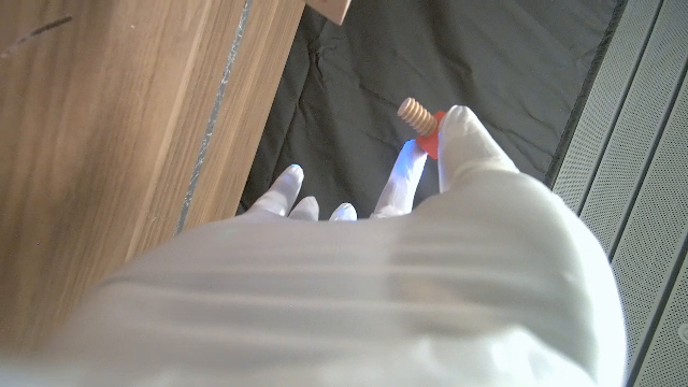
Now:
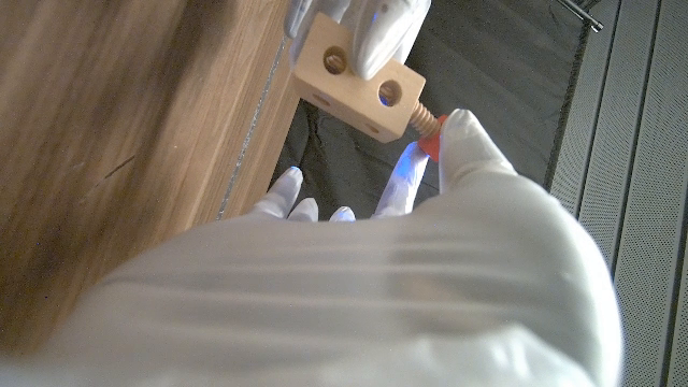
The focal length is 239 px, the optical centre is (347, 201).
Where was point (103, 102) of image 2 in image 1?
out of view
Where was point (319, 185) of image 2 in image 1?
[321, 127]
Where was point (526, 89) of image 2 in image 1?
[560, 22]
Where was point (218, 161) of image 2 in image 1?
[198, 69]
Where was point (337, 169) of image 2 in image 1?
[339, 107]
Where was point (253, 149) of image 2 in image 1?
[242, 70]
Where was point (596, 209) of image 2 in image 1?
[615, 168]
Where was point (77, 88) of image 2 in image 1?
out of view
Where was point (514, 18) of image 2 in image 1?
out of view
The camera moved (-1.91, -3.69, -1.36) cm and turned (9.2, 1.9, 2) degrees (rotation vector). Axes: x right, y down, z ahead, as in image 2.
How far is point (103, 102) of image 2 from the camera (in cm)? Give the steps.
Same point in image 1: out of view, so can't triangulate
Depth by eye ≈ 11.8 cm
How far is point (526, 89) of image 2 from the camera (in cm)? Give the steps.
Same point in image 1: (560, 22)
Lens distortion: small, but non-square pixels can throw off triangulation
Depth by eye ≈ 77.1 cm
